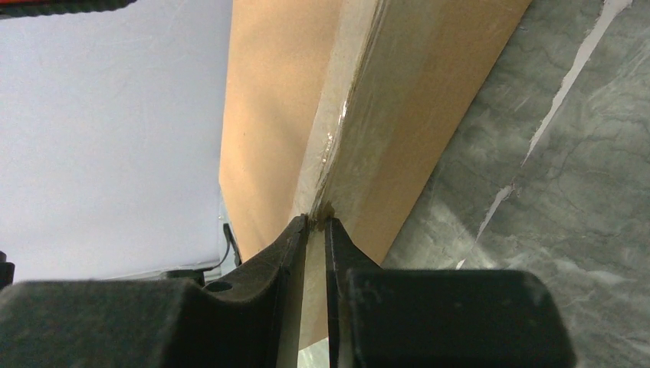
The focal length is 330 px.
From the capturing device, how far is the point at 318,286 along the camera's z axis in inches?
7.16

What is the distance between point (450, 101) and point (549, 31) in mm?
39

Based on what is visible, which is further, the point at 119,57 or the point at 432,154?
the point at 119,57

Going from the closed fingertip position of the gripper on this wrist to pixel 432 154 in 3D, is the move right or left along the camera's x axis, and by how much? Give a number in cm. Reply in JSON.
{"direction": "right", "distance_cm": 5.2}

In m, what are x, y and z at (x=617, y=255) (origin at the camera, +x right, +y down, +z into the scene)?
(0.085, 0.022, 0.098)

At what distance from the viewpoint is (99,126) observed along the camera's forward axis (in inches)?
21.23

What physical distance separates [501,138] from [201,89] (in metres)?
0.547

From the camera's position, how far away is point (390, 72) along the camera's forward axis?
0.357 ft

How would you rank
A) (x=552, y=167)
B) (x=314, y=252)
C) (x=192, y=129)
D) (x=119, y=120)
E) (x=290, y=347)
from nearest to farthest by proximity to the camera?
(x=290, y=347)
(x=552, y=167)
(x=314, y=252)
(x=119, y=120)
(x=192, y=129)

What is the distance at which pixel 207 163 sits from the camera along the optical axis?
0.663m

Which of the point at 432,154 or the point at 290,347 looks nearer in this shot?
the point at 290,347

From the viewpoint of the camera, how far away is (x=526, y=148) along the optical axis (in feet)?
0.394

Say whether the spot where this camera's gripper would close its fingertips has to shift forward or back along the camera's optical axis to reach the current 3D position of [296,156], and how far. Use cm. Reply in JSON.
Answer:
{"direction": "forward", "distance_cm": 2.1}

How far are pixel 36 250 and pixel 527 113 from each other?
2.657ft

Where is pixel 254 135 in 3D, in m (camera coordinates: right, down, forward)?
(-0.052, -0.032, 0.226)

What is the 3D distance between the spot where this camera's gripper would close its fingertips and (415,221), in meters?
0.057

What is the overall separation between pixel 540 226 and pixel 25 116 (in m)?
0.656

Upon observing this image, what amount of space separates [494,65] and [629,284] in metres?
0.086

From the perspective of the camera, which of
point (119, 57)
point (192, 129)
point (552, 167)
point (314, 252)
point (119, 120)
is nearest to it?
point (552, 167)

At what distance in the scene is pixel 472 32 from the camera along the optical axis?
0.114 meters

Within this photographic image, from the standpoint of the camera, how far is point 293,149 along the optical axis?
0.172 m

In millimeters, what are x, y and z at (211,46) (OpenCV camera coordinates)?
(-194, -221, 538)

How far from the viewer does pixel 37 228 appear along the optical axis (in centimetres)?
59.1

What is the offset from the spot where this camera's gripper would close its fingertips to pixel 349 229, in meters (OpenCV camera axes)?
(0.015, 0.003, 0.007)

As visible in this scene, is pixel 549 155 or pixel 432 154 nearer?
pixel 549 155

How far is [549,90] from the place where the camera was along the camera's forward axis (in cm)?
11.2

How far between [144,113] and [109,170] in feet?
0.421
